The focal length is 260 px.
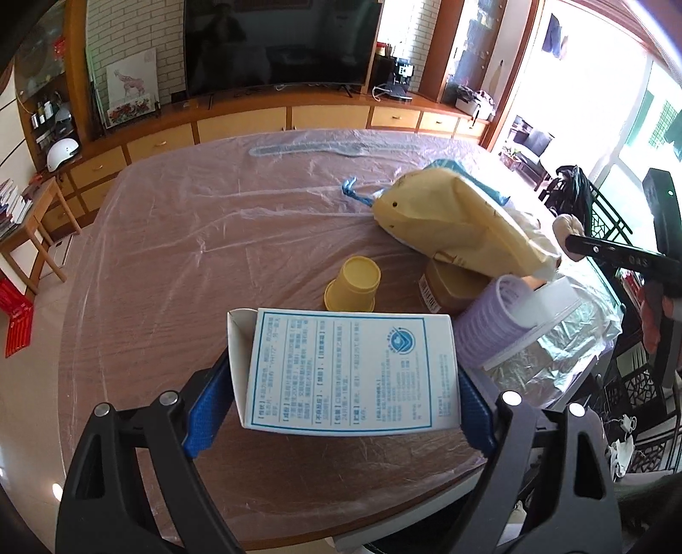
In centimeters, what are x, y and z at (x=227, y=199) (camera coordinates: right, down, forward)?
(-11.3, -8.1, 24.2)

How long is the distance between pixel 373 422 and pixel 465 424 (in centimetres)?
3.4

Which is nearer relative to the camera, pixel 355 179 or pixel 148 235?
pixel 148 235

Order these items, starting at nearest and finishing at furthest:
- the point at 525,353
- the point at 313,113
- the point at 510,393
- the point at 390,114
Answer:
the point at 510,393 < the point at 525,353 < the point at 313,113 < the point at 390,114

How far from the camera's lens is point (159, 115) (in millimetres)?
1125

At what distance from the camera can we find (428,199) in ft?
0.460

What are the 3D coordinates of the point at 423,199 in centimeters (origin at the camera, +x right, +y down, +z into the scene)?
(4.9, -4.6, 14.0)

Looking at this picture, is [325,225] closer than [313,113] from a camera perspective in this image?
Yes

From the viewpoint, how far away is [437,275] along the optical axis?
0.569ft

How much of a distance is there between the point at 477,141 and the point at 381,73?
4.190 feet

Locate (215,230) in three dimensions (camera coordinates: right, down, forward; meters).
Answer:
(-0.111, -0.044, 0.215)

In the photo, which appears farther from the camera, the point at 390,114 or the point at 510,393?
the point at 390,114

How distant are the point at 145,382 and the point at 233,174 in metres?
0.236

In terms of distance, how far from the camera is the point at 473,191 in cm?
13.6

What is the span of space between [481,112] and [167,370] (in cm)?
273.6

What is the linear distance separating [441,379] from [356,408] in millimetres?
33

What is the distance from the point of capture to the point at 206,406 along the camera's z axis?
2.84 inches

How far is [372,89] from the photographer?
5.234ft

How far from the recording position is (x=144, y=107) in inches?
40.90

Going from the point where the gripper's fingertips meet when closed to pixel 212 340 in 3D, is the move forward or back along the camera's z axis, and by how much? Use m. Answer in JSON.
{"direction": "forward", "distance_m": 0.027}

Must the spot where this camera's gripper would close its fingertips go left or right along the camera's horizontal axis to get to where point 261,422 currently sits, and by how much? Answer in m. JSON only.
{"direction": "left", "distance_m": 0.025}

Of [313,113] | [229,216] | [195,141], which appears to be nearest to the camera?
[229,216]

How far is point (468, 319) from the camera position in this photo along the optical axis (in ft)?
0.502

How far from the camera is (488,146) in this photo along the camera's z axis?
2127mm

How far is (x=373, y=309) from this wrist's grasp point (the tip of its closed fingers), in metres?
0.063

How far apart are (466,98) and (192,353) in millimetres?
2689

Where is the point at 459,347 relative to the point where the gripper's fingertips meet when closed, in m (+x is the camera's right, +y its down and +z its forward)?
(0.083, 0.012, 0.032)
